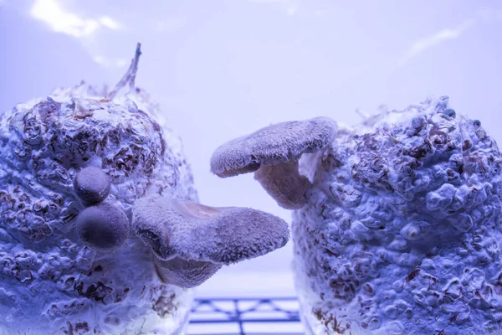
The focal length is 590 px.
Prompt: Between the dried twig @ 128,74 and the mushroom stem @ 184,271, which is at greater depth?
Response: The dried twig

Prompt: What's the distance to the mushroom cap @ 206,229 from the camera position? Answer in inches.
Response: Approx. 10.6 inches

